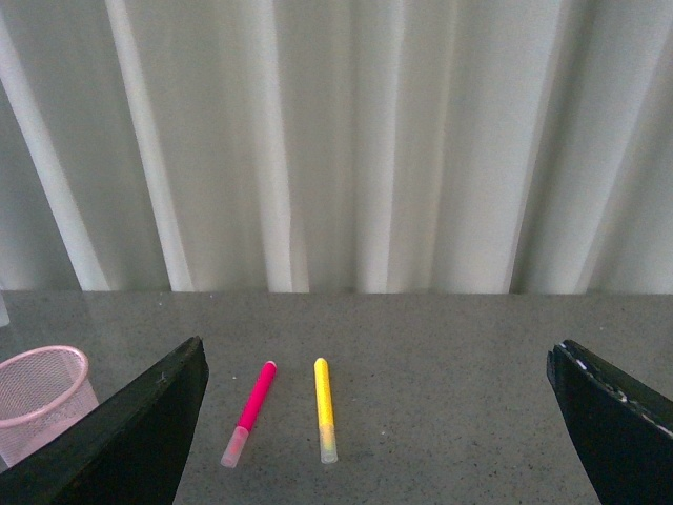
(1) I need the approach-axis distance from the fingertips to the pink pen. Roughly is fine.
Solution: approximately 21 cm
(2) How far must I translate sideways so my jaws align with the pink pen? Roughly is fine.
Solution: 10 cm to the left
